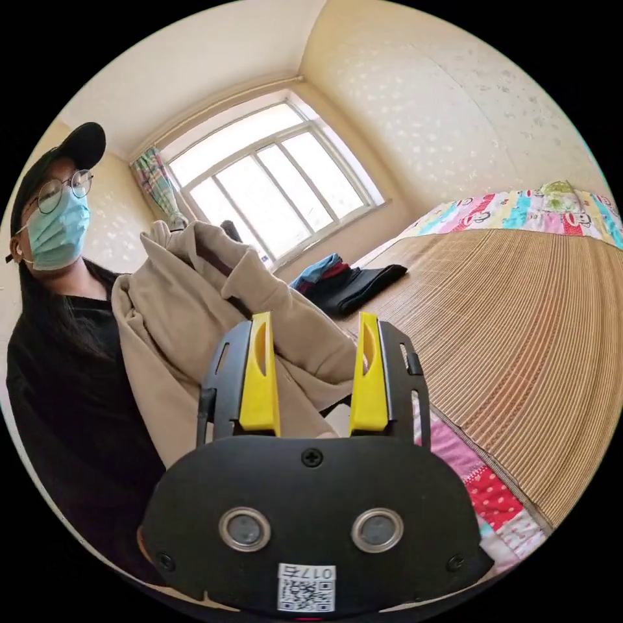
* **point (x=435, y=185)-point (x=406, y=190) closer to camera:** point (x=435, y=185)
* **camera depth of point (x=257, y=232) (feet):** 6.5
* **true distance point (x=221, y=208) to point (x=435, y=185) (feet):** 8.0
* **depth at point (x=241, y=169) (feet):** 5.7
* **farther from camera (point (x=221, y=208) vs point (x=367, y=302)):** point (x=221, y=208)
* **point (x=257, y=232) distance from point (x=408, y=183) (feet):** 6.3
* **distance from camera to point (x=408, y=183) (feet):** 5.3
